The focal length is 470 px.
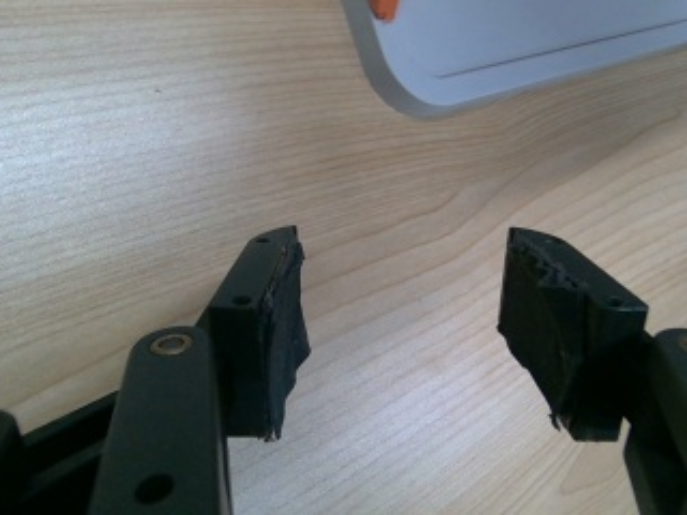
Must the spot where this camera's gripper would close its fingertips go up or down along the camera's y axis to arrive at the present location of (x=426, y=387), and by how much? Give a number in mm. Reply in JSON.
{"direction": "down", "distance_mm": 42}

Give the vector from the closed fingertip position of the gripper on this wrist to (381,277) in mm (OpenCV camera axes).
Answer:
(-1, 5, 40)

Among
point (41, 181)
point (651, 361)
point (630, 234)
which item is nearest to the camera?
point (651, 361)

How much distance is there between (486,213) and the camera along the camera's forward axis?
17.2 cm

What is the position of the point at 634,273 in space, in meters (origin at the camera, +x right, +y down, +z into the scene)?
(0.135, 0.007, 0.212)

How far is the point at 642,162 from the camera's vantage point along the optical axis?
21.6 cm

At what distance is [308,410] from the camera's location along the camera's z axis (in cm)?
14.0

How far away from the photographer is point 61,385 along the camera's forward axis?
0.112 meters

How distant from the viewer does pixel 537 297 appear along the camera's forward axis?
83mm

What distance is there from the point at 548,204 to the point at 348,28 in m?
0.104

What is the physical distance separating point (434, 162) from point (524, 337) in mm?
88

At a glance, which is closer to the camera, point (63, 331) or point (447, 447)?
point (63, 331)

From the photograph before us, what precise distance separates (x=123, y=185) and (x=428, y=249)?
0.314 feet

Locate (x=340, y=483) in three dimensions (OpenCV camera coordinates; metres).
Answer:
(-0.001, 0.070, 0.144)

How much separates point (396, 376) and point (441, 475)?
0.041 metres

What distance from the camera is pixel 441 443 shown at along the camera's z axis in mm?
161

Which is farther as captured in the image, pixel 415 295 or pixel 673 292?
pixel 673 292

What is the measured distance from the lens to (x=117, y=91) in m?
0.119

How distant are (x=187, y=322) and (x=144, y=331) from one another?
0.035ft

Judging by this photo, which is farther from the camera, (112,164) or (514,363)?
(514,363)

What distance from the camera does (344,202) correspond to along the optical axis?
0.481 feet

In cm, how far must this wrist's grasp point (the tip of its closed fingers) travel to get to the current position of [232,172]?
5.5

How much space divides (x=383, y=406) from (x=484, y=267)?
63mm

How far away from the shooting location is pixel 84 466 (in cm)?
6.3

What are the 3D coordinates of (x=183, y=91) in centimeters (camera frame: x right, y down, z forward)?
(-4.3, -4.5, 12.6)

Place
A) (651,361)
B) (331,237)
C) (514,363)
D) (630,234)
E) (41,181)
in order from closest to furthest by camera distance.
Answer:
(651,361), (41,181), (331,237), (514,363), (630,234)

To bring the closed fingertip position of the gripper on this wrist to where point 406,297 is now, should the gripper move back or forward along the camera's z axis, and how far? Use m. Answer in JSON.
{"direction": "forward", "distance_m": 0.045}
